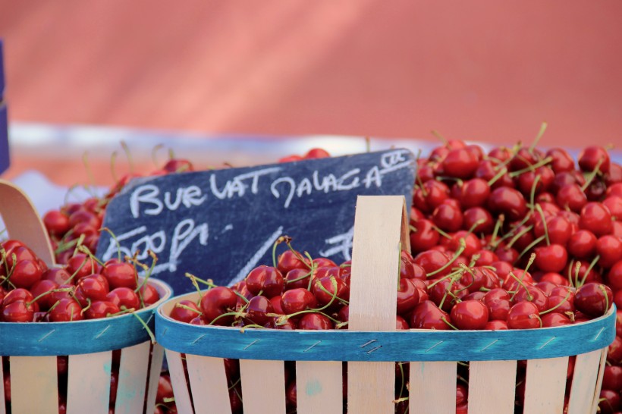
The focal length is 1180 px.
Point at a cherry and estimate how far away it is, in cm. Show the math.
Position in the image: (469, 315)
Edges: (450, 315), (488, 315)
Span in the image = 488 - 450 = 38 px
Physical span ~ 2.2 cm
Depth = focal length * physical span / span in the image = 1180 * 2.2 / 38 = 68.3 cm
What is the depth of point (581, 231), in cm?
86.7
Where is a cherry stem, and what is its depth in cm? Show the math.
Position in the image: (47, 293)
Edges: (26, 303), (72, 287)
Span in the image = sqrt((72 - 26)**2 + (303 - 287)**2) = 49 px
Physical span ~ 3.1 cm
Depth = focal length * physical span / span in the image = 1180 * 3.1 / 49 = 74.7 cm
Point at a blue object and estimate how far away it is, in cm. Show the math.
Position in the image: (383, 341)
Edges: (155, 337), (611, 341)
Span in the image = sqrt((611 - 155)**2 + (341 - 337)**2) = 456 px
Physical span ~ 25.5 cm
Depth = focal length * physical span / span in the image = 1180 * 25.5 / 456 = 66.0 cm
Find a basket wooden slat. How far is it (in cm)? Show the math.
Position in the image: (35, 383)
Edges: (30, 356), (38, 412)
Span in the image = sqrt((38 - 30)**2 + (412 - 356)**2) = 57 px
Physical span ~ 3.4 cm
Depth = focal length * physical span / span in the image = 1180 * 3.4 / 57 = 70.4 cm
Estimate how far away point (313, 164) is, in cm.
92.9
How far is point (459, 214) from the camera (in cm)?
91.7
